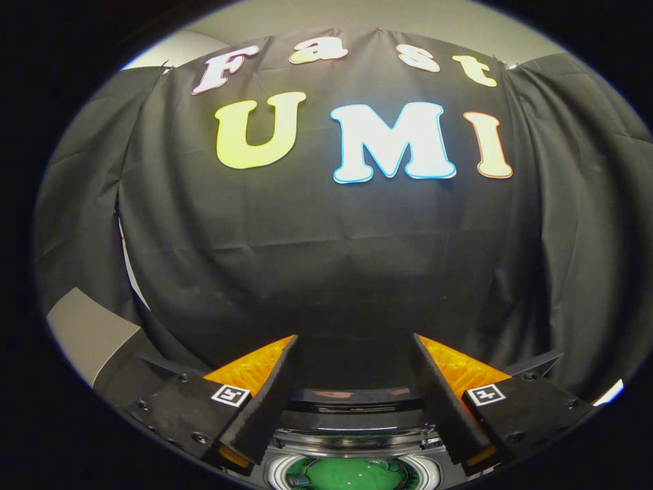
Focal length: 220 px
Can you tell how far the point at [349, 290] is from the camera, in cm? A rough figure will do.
67 cm
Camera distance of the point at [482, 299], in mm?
666 mm
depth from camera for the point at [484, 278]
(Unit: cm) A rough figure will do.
65 cm
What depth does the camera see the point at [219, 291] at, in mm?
735 mm
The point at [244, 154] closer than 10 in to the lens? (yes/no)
no
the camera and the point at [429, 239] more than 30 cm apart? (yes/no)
yes
